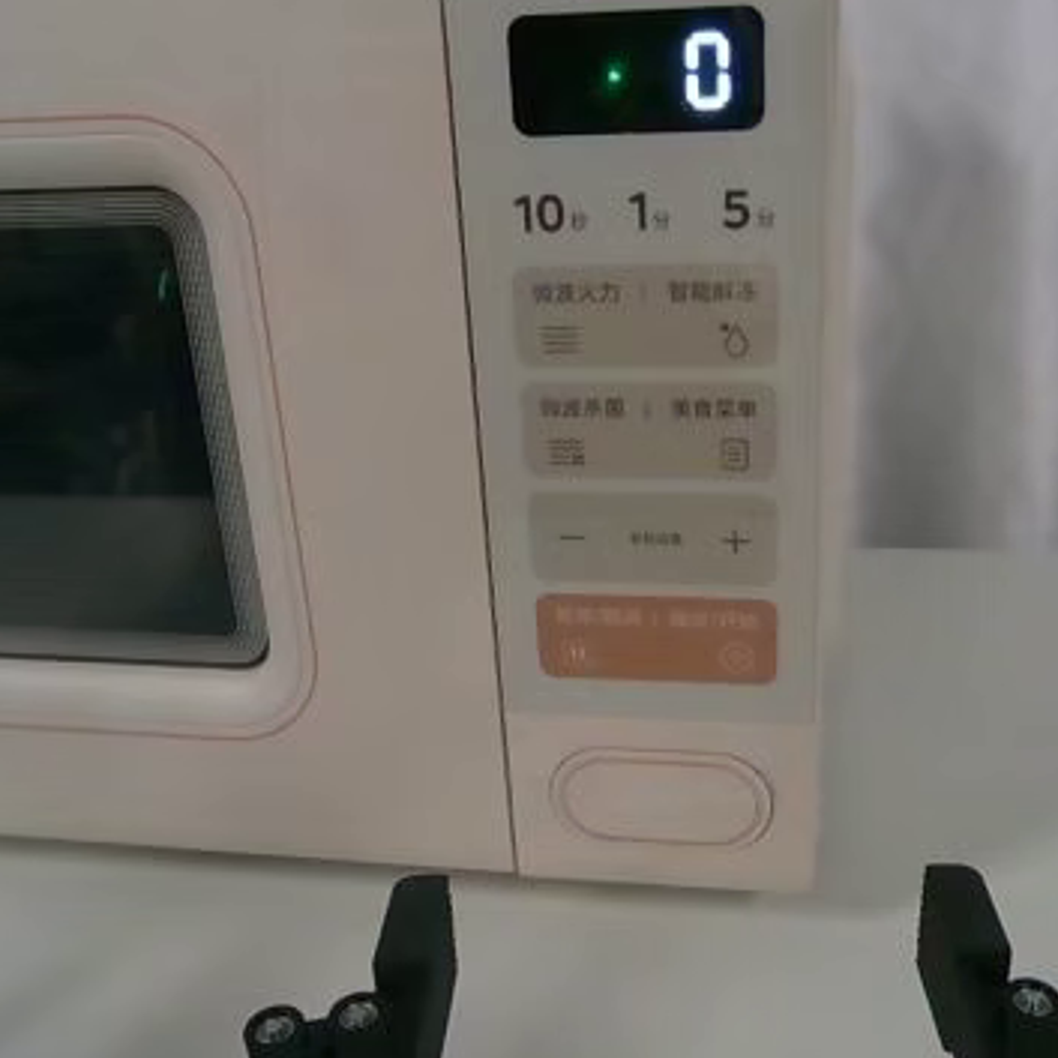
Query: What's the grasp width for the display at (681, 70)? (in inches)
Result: 0.9 in
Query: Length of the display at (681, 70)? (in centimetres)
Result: 5.2 cm
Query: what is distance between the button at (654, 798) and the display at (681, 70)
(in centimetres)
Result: 17.8 cm
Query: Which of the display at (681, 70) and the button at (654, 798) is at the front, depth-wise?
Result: the display
